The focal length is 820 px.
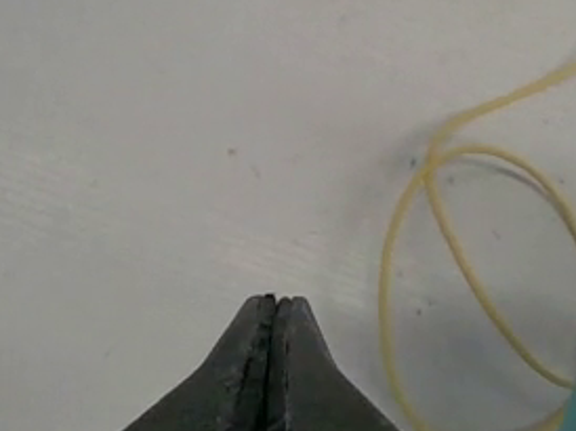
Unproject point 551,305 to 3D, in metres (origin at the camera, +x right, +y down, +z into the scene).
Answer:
(0.114, 0.039, 0.352)

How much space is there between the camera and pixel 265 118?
341 mm

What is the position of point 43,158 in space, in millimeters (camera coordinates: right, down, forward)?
(-95, -22, 323)

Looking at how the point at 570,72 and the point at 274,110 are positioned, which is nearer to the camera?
the point at 274,110

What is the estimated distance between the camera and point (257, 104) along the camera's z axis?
0.342 m

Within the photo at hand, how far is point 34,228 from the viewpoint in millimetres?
319

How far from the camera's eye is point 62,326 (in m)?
0.316

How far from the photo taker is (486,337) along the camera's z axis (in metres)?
0.345

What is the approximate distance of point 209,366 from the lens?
11.1cm

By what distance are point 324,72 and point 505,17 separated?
9.1cm

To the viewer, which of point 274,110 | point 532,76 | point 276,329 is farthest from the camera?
point 532,76

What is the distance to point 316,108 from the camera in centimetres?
34.6

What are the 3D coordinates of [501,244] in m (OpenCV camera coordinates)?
(0.093, 0.013, 0.352)

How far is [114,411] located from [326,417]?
23.8 centimetres

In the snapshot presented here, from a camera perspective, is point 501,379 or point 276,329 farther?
point 501,379

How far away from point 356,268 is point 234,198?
5.8 cm

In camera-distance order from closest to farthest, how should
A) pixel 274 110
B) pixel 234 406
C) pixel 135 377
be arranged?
pixel 234 406
pixel 135 377
pixel 274 110

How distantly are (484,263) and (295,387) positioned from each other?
0.860ft

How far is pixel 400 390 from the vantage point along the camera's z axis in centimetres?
33.5

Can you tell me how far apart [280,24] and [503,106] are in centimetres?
10.6

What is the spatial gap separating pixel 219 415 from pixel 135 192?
242 mm

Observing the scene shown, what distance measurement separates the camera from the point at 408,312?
1.117ft

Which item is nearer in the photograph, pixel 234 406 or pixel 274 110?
pixel 234 406
